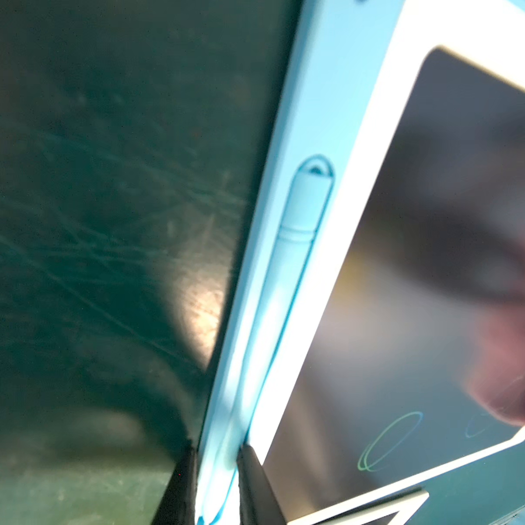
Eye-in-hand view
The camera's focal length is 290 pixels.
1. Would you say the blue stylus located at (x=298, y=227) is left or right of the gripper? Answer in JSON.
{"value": "right"}
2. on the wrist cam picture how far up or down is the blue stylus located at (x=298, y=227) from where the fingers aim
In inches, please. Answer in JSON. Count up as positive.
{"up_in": 2.6}
